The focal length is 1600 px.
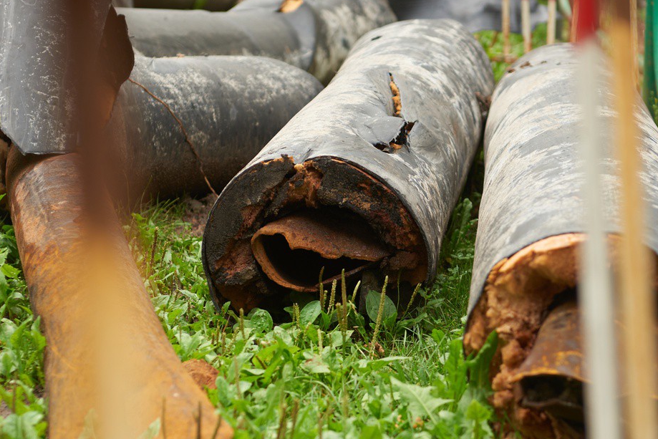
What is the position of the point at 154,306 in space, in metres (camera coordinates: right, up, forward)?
(-0.51, -0.26, 4.70)

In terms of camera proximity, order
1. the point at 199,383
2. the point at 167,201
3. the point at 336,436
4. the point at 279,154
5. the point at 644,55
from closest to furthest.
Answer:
the point at 336,436 → the point at 199,383 → the point at 279,154 → the point at 167,201 → the point at 644,55

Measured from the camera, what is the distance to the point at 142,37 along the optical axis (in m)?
7.67

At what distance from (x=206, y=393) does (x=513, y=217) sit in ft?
2.67

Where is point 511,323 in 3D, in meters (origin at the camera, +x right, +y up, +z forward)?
(0.38, -0.22, 3.35)

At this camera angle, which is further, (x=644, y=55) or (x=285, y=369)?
(x=644, y=55)

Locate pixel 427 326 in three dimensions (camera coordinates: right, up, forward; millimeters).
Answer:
(299, -323, 4834)

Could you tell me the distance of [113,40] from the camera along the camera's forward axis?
563cm

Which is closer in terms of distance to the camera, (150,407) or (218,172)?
(150,407)

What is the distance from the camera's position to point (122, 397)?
73.3 inches

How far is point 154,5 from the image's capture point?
37.7ft

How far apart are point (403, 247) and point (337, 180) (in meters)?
0.32

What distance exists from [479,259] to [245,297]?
4.04ft

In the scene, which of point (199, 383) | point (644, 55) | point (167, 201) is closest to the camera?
point (199, 383)

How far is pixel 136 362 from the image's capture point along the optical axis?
11.1ft

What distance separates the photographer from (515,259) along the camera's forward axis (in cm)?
332

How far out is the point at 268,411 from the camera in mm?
3475

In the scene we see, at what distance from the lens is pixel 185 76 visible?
6.68 metres

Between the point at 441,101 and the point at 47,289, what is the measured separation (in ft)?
7.80

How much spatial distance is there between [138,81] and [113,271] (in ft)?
8.81

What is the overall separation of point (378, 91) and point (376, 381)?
1858 millimetres

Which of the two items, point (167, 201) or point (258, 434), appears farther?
point (167, 201)

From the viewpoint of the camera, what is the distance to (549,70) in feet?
20.1
